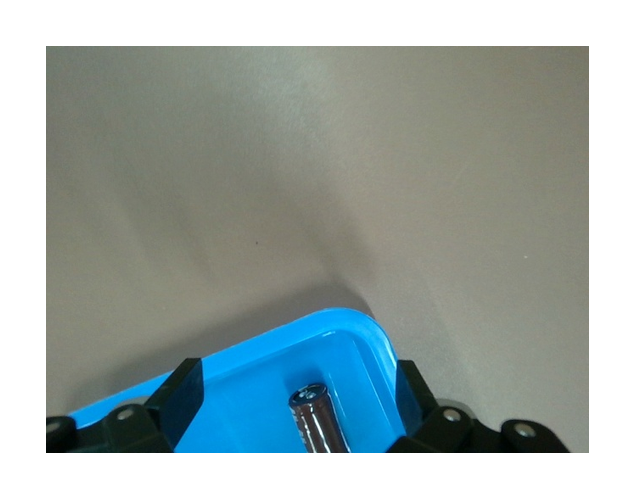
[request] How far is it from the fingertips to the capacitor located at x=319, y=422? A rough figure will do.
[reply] 8 centimetres
